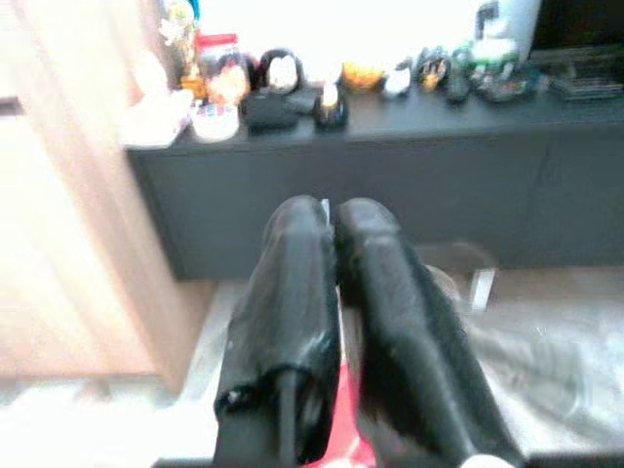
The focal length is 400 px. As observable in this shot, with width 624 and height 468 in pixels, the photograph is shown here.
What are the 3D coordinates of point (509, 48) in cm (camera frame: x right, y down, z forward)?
(45.7, -39.9, 87.6)

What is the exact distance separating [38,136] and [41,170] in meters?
0.047

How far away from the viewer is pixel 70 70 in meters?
0.603

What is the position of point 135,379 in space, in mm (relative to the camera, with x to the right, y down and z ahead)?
(-357, 322, 815)

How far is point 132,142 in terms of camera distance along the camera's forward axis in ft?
2.332

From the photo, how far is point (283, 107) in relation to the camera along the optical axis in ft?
2.477

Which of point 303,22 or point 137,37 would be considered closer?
point 137,37

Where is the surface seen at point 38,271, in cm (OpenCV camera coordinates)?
(-44.7, 7.7, 65.5)

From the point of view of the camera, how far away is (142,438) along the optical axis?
0.883m

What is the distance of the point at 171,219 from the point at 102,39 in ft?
1.119

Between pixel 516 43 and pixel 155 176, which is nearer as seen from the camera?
pixel 155 176

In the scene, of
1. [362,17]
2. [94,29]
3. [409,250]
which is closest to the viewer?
[409,250]

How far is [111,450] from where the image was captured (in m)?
0.867

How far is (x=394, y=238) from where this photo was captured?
0.070 m

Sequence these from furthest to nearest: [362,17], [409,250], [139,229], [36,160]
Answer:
1. [362,17]
2. [139,229]
3. [36,160]
4. [409,250]

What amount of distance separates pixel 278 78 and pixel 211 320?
68.9 centimetres

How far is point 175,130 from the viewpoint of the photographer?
0.760 m

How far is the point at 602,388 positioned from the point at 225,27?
1.218 m

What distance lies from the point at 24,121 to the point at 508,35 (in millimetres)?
997

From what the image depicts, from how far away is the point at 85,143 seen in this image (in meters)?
0.629

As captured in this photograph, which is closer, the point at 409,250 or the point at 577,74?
the point at 409,250

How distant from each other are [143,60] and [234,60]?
0.183 m

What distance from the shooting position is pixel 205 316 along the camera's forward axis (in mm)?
1101
